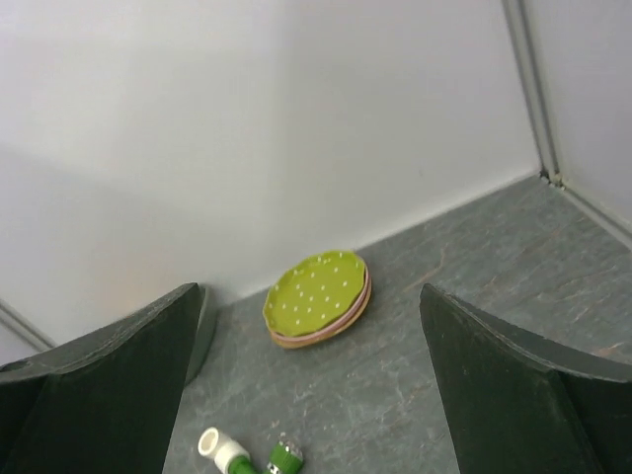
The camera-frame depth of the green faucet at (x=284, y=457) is 45.2 cm.
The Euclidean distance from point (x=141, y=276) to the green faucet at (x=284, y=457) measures 57.1 cm.
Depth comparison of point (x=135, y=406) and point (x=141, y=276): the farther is point (x=141, y=276).
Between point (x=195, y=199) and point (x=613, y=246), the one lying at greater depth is point (x=195, y=199).
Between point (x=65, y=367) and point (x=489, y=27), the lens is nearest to point (x=65, y=367).
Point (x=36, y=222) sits 79.6 cm from the camera.
